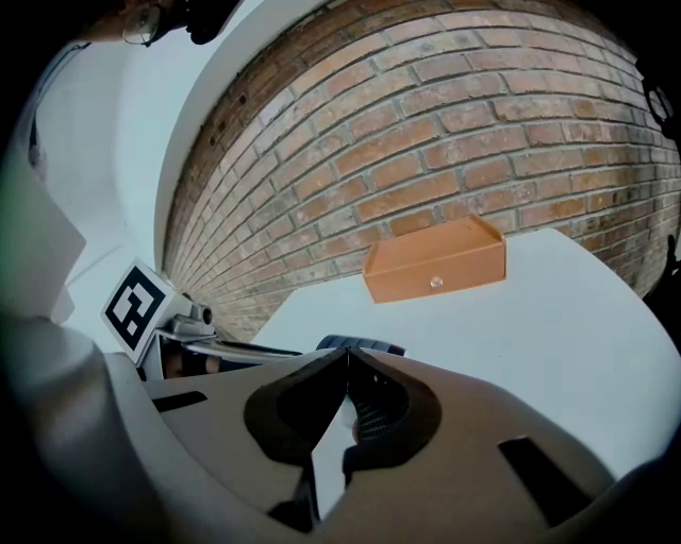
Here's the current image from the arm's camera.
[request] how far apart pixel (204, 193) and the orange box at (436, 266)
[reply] 83.0 cm
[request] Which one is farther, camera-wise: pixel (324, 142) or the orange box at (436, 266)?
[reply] pixel (324, 142)
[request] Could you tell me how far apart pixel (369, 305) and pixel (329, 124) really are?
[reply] 39.9 cm
